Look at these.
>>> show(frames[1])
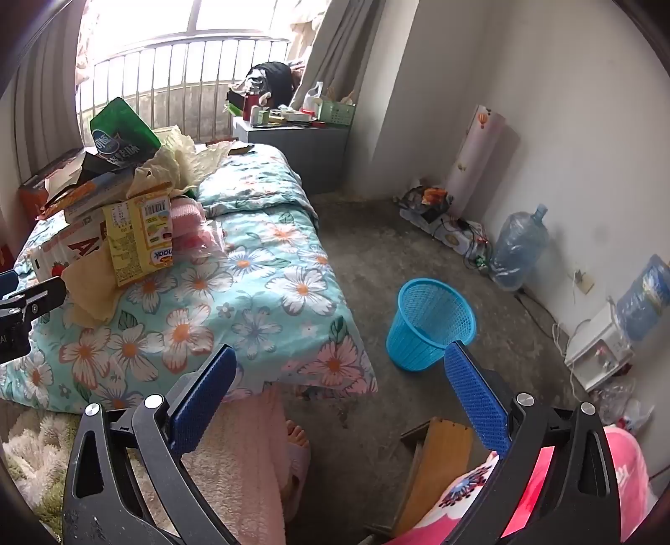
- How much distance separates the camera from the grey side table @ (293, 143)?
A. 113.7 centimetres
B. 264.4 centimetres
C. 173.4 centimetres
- A
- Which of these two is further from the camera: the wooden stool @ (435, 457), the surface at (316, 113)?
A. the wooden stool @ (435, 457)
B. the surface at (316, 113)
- B
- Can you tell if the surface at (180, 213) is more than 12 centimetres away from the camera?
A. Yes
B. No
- A
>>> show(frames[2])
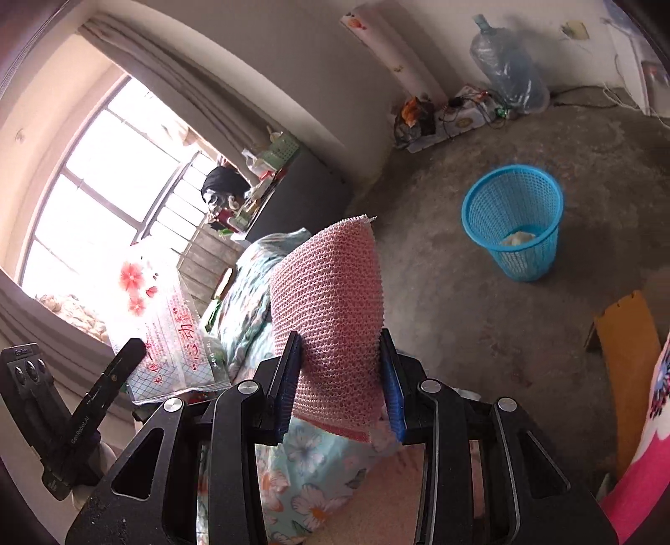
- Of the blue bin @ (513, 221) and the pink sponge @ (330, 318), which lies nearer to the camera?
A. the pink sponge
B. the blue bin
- A
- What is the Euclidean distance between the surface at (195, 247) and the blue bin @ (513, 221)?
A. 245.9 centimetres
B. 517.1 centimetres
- A
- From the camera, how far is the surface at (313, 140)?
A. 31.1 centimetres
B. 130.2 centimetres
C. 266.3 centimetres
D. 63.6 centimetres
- B
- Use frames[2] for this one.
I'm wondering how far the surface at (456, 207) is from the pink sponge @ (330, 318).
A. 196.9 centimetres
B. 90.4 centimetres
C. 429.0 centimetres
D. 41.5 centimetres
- B
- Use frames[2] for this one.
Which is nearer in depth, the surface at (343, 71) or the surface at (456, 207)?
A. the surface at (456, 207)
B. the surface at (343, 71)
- A
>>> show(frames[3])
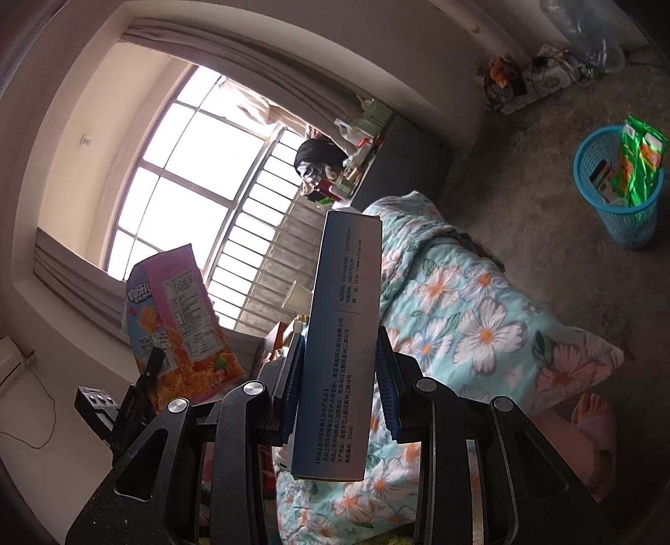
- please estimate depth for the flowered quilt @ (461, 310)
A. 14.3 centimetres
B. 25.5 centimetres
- B
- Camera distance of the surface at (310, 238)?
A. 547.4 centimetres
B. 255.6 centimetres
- B
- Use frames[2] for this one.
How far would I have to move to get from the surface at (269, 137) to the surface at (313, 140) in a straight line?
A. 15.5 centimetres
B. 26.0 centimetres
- B
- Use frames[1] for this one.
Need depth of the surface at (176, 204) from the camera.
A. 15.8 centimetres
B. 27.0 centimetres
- B
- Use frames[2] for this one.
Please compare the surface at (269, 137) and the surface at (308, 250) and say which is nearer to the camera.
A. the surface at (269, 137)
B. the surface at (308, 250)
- B
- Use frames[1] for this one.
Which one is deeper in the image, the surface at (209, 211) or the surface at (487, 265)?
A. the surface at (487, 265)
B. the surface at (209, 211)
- A
